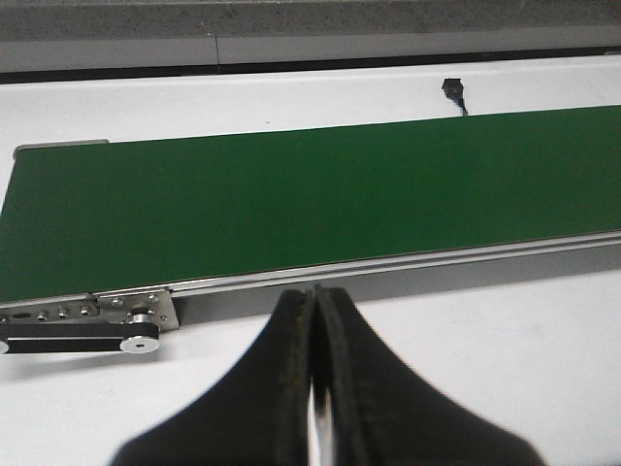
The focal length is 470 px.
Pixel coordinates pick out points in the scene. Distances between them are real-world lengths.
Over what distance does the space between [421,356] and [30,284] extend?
0.301 m

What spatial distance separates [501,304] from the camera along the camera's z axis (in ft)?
1.402

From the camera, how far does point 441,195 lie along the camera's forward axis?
409 mm

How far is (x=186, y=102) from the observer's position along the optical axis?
0.562m

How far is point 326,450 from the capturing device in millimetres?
93

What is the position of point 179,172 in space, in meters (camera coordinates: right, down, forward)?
(-0.113, -0.033, 0.408)

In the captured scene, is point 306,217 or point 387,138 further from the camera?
point 387,138

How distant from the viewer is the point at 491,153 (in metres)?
0.443

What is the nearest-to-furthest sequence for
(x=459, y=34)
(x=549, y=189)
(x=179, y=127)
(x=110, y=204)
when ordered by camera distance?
(x=110, y=204)
(x=549, y=189)
(x=179, y=127)
(x=459, y=34)

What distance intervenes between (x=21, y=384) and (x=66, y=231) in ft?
0.392

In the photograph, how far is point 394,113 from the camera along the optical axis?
1.885ft

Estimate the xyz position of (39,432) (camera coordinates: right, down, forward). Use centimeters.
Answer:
(-19.4, 15.8, 34.1)

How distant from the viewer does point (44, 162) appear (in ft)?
1.328

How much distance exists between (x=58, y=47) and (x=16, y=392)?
0.375 m

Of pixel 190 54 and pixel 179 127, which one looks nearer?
pixel 179 127

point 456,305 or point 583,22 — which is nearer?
point 456,305

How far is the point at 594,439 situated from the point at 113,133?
1.731 ft

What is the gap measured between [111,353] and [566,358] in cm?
37.1

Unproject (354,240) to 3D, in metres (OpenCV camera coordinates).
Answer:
(0.034, 0.023, 0.376)

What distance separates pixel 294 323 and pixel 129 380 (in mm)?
319

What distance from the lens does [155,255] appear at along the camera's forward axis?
0.357 meters

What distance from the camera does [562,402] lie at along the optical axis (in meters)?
0.378

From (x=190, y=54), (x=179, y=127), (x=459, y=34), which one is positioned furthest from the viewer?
(x=459, y=34)
